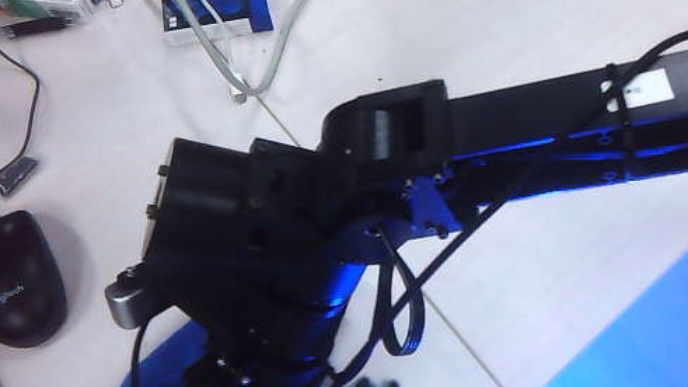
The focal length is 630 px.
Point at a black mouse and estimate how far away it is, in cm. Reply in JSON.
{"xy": [21, 282], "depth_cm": 45.2}
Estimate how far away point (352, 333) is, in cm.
46.7
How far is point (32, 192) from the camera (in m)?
0.525
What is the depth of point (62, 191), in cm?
52.6
